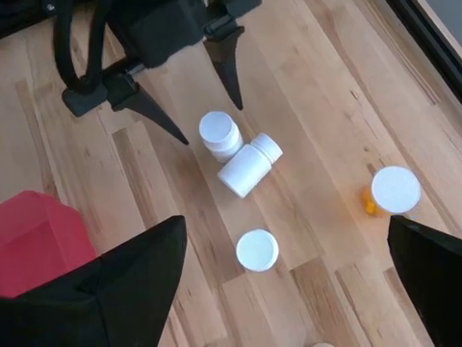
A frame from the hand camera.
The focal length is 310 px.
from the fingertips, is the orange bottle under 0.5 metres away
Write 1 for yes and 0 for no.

1

